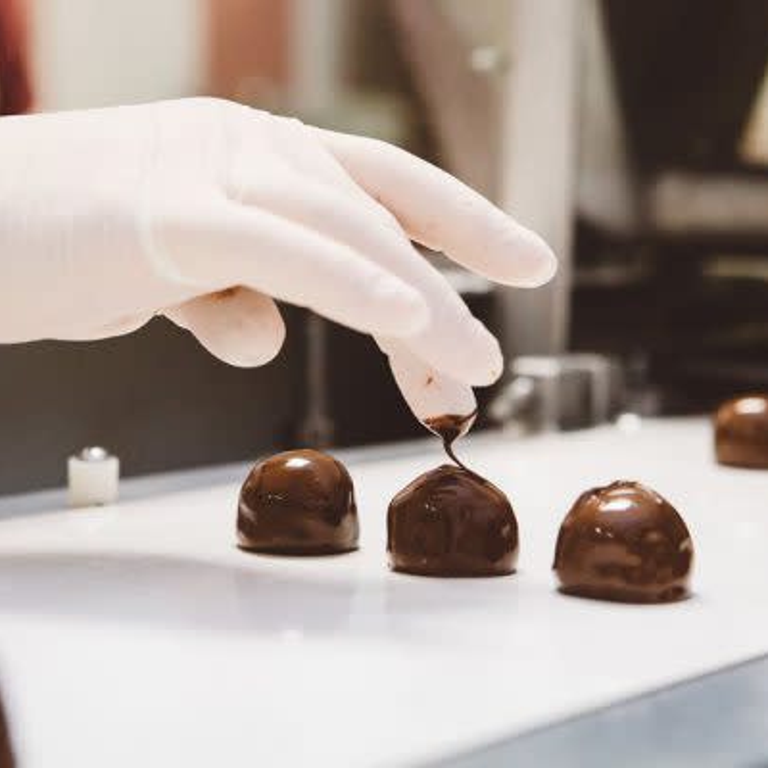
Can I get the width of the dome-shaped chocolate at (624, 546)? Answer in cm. 3.4 cm
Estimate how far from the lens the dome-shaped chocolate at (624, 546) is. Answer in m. 0.592 m
